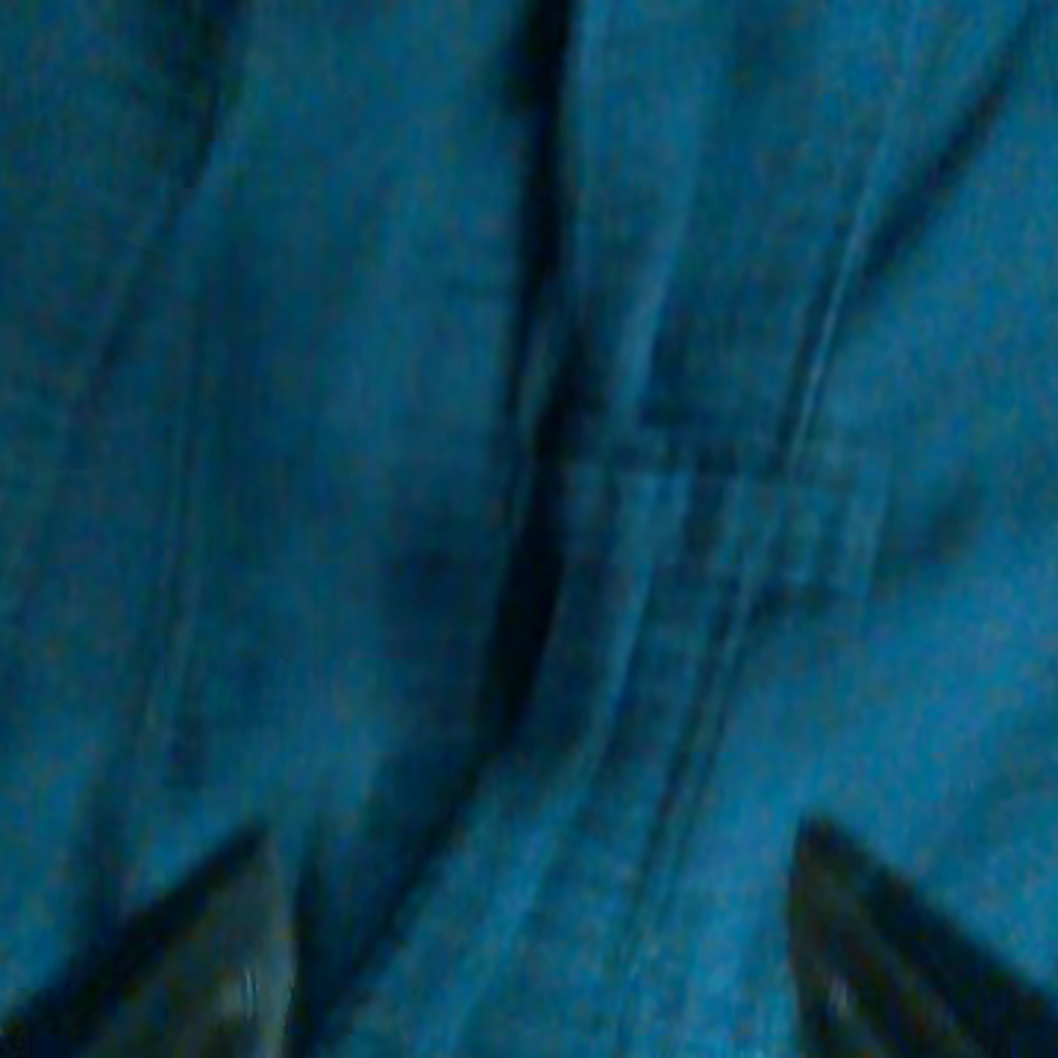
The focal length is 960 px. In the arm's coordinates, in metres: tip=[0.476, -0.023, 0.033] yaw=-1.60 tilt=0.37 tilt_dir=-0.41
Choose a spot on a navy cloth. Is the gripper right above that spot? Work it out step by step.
Navy cloth: pixel (512, 442)
Where the gripper would land: (499, 747)
Error right in the picture: about 0.002 m
Error up in the picture: about 0.041 m
Picture right, in the arm's axes = (cos(yaw), sin(yaw)) = (cos(-1.60), sin(-1.60)) = (-0.029, -1.000)
Picture up, in the arm's axes = (-sin(yaw), cos(yaw)) = (1.000, -0.029)
Move = error right * picture right + error up * picture up = 0.002 * (-0.029, -1.000) + 0.041 * (1.000, -0.029) = (0.041, -0.003) m
Goal = tip + move = (0.476, -0.023) + (0.041, -0.003) = (0.517, -0.026) m
Distance to move = sqrt(0.041^2 + (-0.003)^2) = 0.041 m
Lined up (within 0.02 m)? 0.041 >= 0.02, so no
